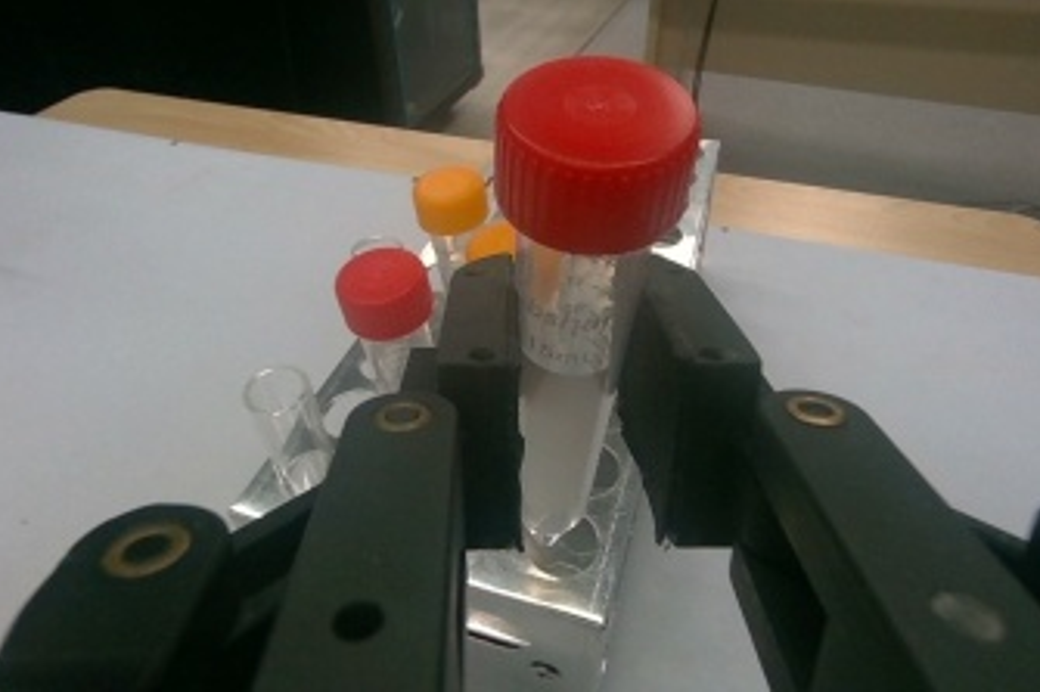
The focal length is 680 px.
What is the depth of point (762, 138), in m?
1.900
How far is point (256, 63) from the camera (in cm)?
140.7
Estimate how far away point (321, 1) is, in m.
1.413
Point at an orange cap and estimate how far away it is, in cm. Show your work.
Location: (451, 187)
Edge pixels: (418, 206), (482, 195)
Span in the image = √((482 - 418)² + (206 - 195)²) = 65 px
Physical span ≈ 1.8 cm
Distance = focal length · physical span / span in the image = 680 · 1.8 / 65 = 18.8 cm
